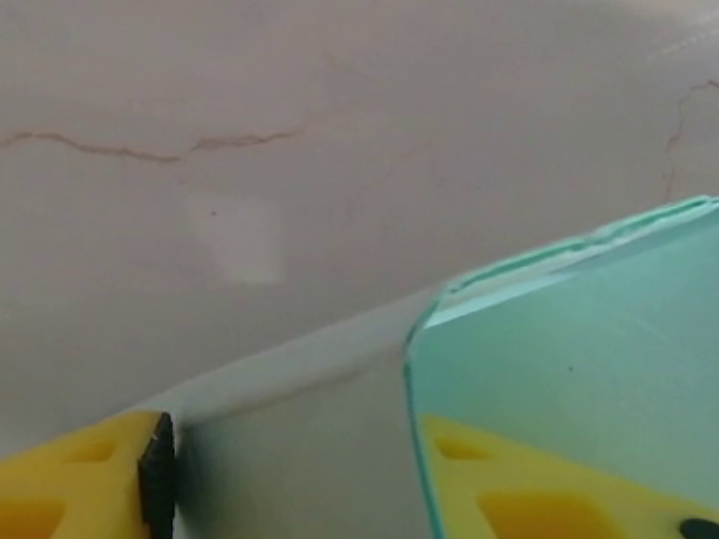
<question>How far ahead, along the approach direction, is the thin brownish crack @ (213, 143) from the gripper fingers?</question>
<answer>around 0.079 m</answer>
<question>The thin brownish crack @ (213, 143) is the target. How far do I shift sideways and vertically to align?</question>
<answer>0.014 m left, 0.009 m up</answer>
